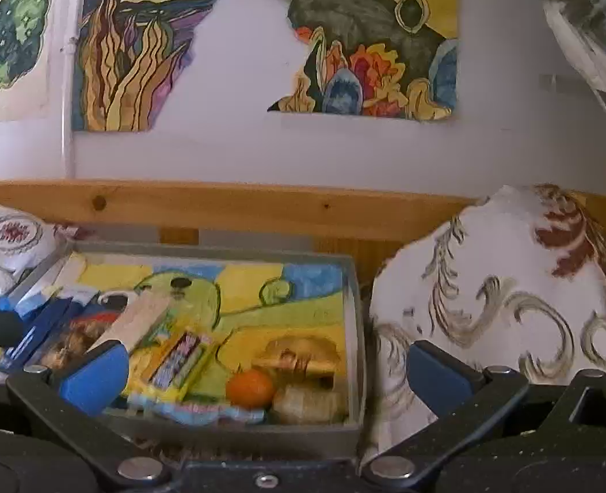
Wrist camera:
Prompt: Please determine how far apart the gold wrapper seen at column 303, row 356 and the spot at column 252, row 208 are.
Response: ~0.233m

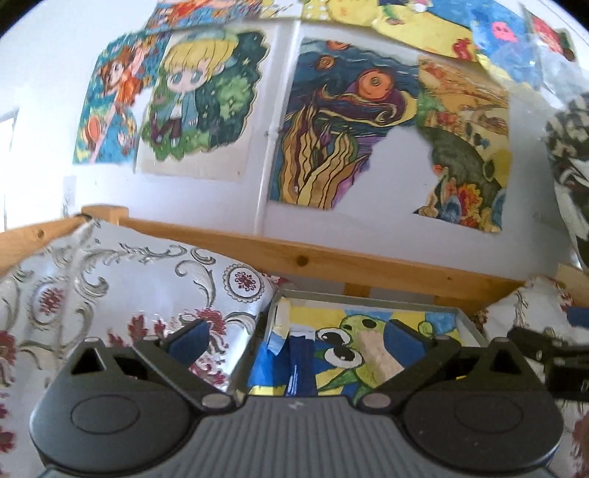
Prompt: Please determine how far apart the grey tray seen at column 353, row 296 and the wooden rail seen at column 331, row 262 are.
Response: ~0.071m

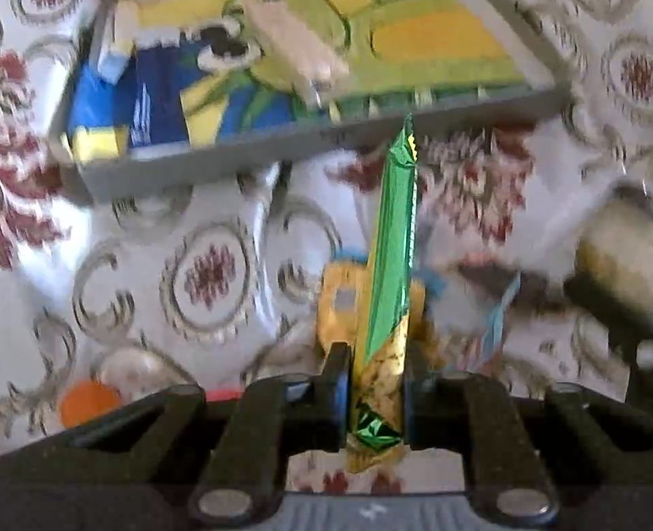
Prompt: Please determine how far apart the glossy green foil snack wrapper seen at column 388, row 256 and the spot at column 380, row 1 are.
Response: ~0.394m

